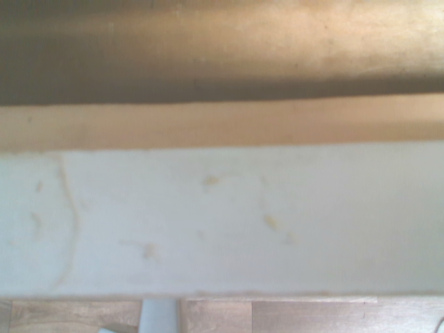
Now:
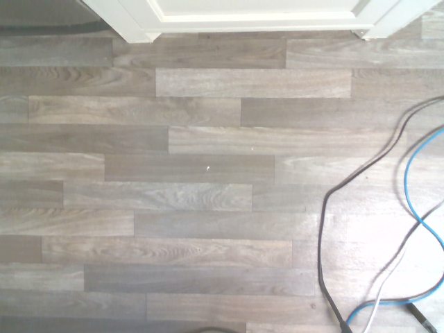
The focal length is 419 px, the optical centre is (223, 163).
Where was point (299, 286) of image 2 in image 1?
out of view
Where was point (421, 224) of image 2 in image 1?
out of view
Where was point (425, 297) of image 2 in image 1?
out of view
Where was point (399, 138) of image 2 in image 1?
out of view
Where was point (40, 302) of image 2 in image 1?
out of view
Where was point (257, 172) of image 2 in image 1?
out of view
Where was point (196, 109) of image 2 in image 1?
[198, 316]
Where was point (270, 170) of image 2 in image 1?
out of view
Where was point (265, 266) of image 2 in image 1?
out of view
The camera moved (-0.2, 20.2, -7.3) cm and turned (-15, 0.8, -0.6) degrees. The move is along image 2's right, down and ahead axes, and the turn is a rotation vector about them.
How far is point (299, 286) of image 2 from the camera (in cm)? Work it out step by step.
Match in image 1: out of view, so can't triangulate
Depth ≈ 100.9 cm
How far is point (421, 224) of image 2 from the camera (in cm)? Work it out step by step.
Match in image 1: out of view, so can't triangulate
Depth ≈ 98.3 cm
